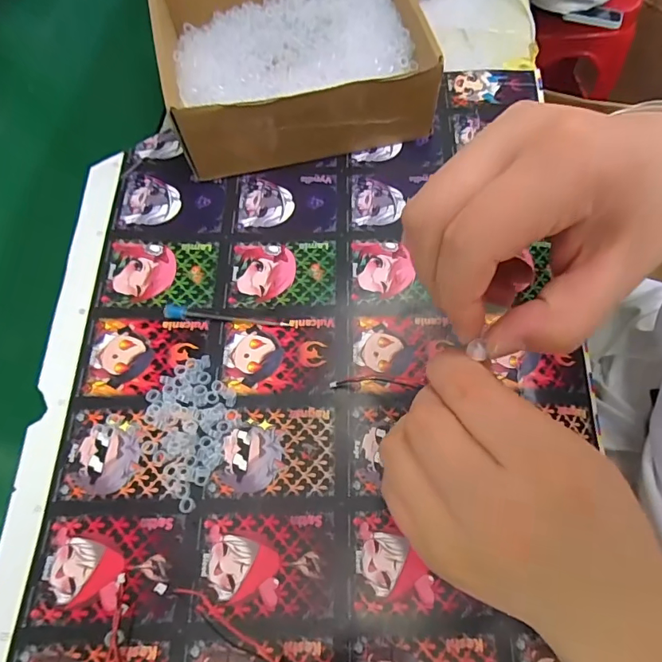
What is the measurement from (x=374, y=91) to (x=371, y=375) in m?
0.21

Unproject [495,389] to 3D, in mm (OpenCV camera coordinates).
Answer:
(58, 21, 159)

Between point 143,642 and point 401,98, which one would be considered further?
point 401,98

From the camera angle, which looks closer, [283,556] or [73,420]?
[283,556]

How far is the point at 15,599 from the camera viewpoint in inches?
10.96

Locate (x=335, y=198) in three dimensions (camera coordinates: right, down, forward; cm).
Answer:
(0.4, -10.9, 38.3)

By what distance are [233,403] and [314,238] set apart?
0.14m

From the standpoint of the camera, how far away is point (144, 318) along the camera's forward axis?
1.142ft

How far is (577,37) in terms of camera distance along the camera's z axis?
93.3cm

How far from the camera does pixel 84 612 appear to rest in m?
0.27

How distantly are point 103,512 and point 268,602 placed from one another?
4.57 inches

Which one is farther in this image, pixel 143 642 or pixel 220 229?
pixel 220 229

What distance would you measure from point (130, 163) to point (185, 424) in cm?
23.0

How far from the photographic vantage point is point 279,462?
303 mm

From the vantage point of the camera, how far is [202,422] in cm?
31.2

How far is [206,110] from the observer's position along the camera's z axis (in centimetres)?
33.3

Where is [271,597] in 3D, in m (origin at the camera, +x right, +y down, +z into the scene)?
(-0.035, 0.157, 0.274)

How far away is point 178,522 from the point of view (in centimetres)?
29.3

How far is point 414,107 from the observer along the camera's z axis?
36.9 cm

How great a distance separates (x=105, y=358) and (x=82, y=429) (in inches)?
1.97

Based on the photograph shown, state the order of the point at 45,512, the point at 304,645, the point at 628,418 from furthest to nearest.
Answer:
the point at 628,418 → the point at 45,512 → the point at 304,645

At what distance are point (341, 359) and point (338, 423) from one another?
45 mm

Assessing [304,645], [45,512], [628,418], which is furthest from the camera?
[628,418]
